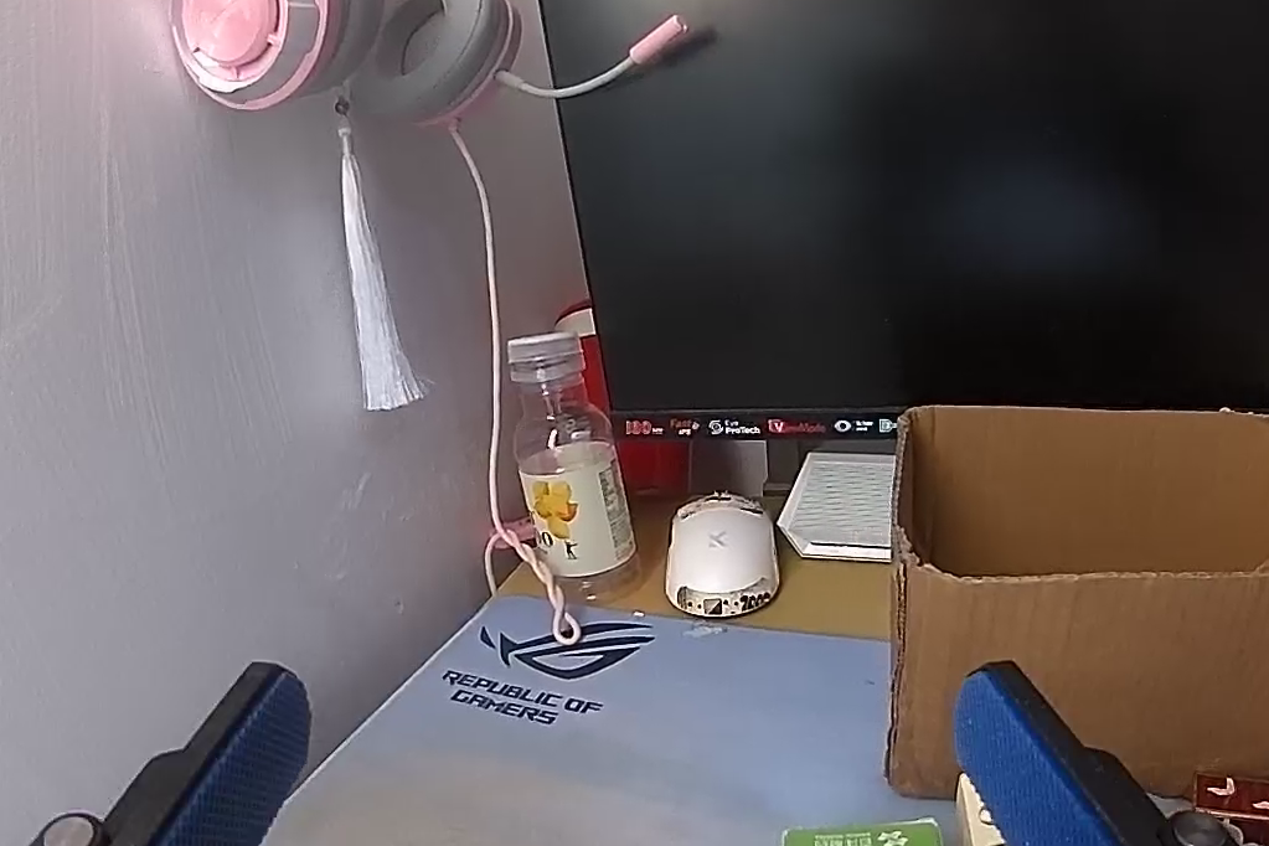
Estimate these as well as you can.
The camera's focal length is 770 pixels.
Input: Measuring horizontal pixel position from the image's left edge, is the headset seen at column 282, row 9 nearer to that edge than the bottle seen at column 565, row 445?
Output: Yes.
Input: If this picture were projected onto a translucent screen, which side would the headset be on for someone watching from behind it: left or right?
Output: Right.
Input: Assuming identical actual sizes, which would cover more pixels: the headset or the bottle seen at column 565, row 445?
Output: The headset.
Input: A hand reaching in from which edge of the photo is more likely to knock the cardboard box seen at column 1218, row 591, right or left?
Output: Right.
